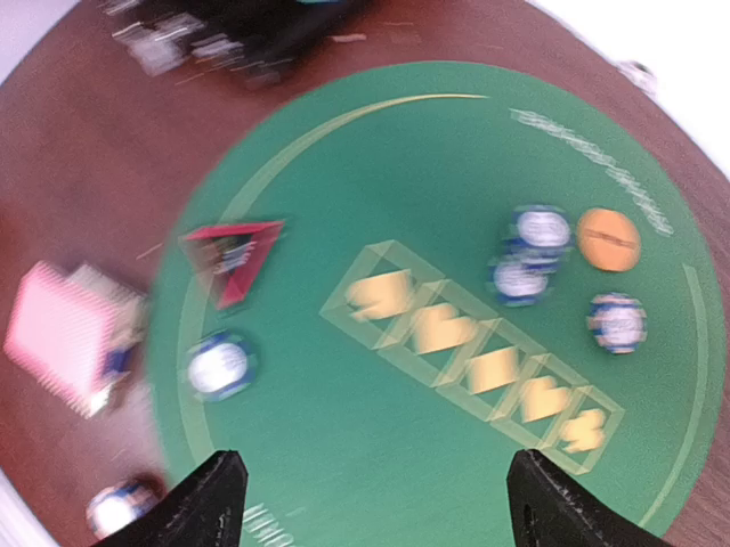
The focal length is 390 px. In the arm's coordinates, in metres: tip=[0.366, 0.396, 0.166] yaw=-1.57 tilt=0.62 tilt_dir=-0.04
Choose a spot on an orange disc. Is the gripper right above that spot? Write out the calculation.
Orange disc: pixel (609, 242)
Where the gripper would land: (370, 405)
Offset right in the picture ≈ 0.185 m
Offset up in the picture ≈ 0.106 m
Picture right, in the arm's axes = (cos(yaw), sin(yaw)) = (cos(-1.57), sin(-1.57)) = (0.001, -1.000)
Picture up, in the arm's axes = (-sin(yaw), cos(yaw)) = (1.000, 0.001)
Move = offset right × picture right + offset up × picture up = 0.185 × (0.001, -1.000) + 0.106 × (1.000, 0.001) = (0.106, -0.185) m
Goal = tip + move = (0.366, 0.396) + (0.106, -0.185) = (0.472, 0.211) m
Distance to move = √(0.106² + (-0.185)²) = 0.213 m
Lined up (within 0.02 m)? 0.213 ≥ 0.02, so no
